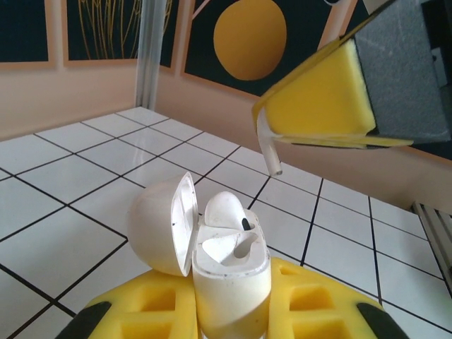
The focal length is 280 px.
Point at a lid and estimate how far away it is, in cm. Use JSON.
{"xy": [162, 225], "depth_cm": 6.3}
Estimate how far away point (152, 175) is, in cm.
46.7
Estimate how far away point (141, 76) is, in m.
0.76
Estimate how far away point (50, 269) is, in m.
0.28
